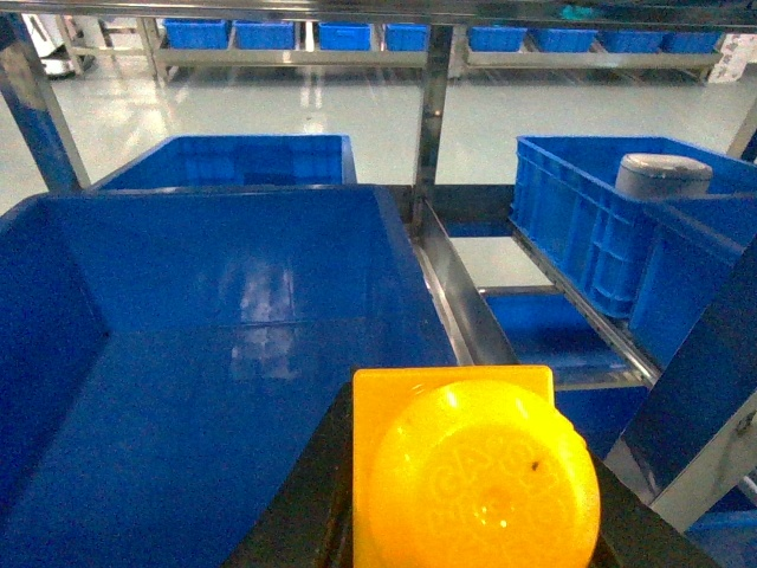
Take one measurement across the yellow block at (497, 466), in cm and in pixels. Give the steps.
Actual size ≈ 3.3 cm
Edges: (355, 466), (593, 466)
Size in the image = 593 − 355 = 238 px
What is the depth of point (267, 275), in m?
0.544
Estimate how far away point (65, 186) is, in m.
0.851
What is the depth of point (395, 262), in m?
0.374
